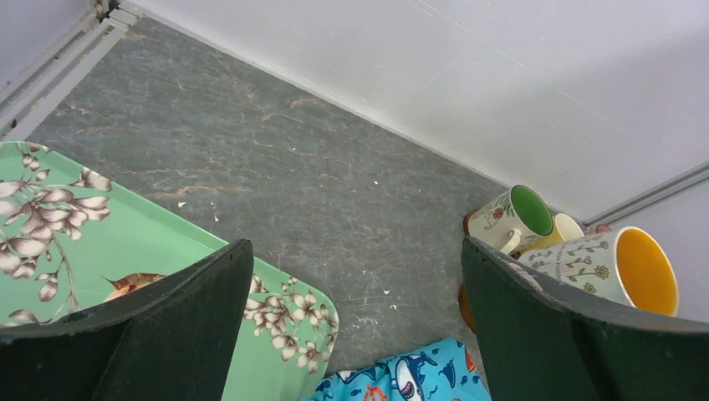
Let me know the depth of the spot at (460, 287).
1: 19.9 centimeters
2: 62.3 centimeters
3: 35.2 centimeters
2

For this photo, is the spot at (564, 48) or the spot at (567, 258) closer to the camera?
1: the spot at (564, 48)
2: the spot at (567, 258)
2

I'd like the distance from the camera to the spot at (283, 74).
1: 121.1 centimeters
2: 68.0 centimeters
2

